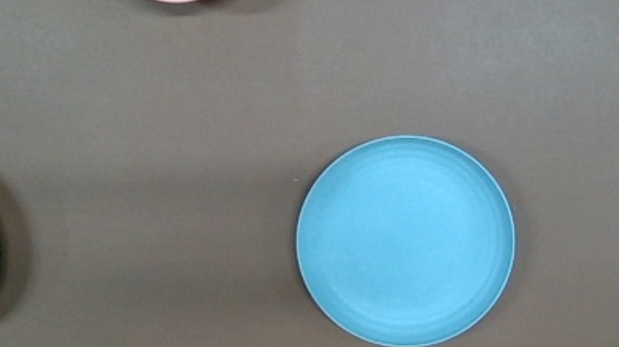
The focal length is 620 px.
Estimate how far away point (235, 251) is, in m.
0.59
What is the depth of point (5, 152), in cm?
57.4
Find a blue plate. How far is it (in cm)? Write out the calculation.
Position in the image: (403, 227)
Edge pixels: (297, 241), (513, 241)
Size in the image = 513 − 297 = 216 px
Actual size ≈ 19.9 cm
Distance from the camera = focal length × actual size / size in the image = 620 × 19.9 / 216 = 57.1 cm
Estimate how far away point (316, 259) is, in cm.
57.6
